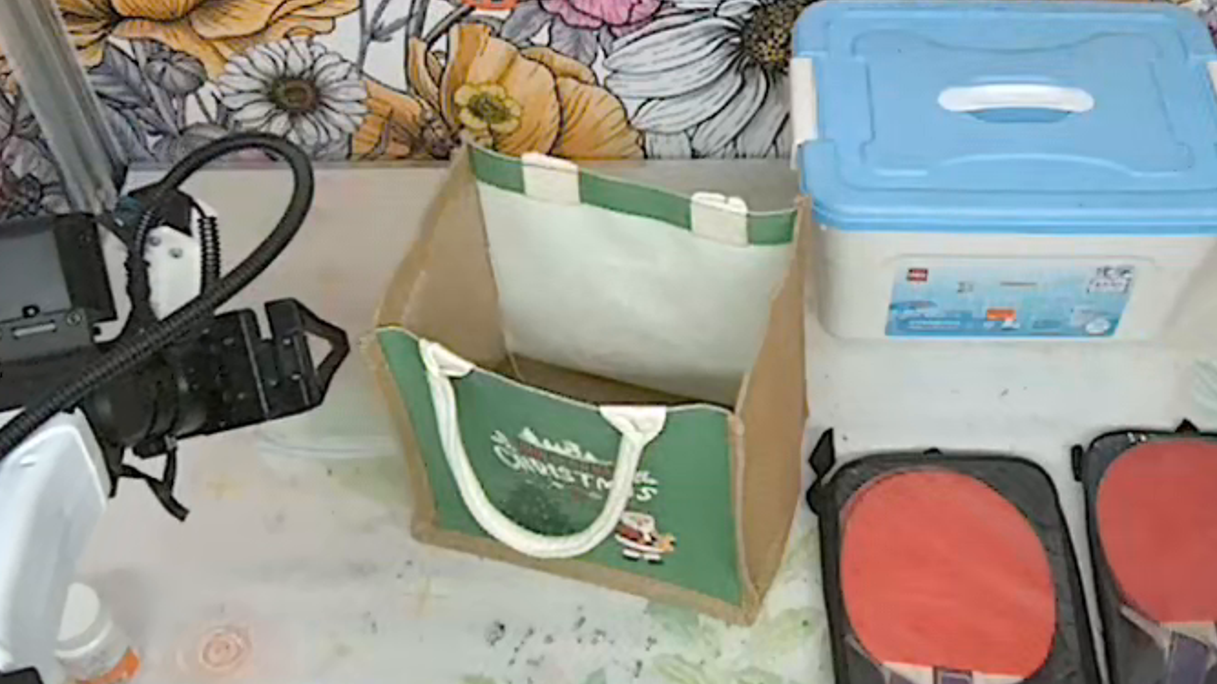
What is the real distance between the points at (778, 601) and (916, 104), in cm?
37.9
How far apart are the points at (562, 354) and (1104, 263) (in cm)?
41.2
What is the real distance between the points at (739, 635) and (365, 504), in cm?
29.3
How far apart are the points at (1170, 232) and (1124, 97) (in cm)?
11.3
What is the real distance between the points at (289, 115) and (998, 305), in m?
0.649
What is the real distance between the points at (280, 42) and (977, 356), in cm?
64.5
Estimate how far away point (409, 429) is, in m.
0.902
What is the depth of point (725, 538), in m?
0.882
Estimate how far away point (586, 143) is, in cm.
126.0
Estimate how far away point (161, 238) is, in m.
0.790
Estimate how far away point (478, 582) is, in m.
0.995
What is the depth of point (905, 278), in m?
1.040
